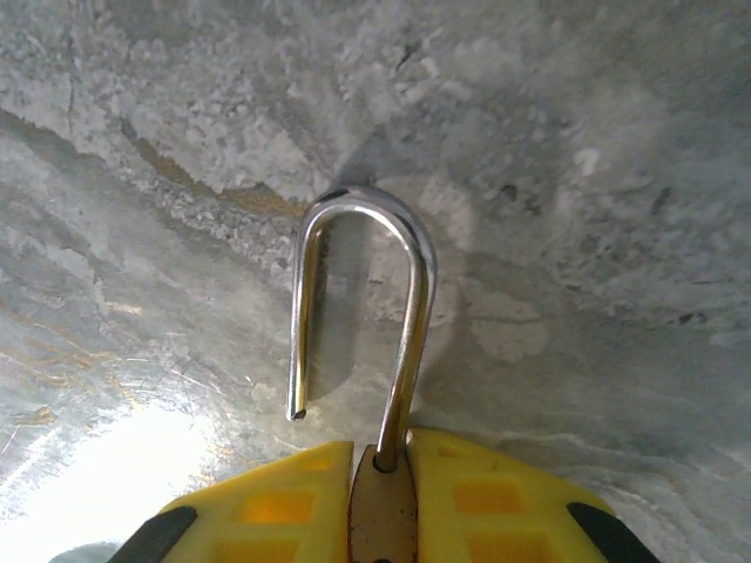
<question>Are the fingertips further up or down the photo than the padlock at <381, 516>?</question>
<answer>up</answer>
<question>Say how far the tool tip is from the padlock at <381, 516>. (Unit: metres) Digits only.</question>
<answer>0.018</answer>
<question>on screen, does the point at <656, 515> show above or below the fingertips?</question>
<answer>below</answer>
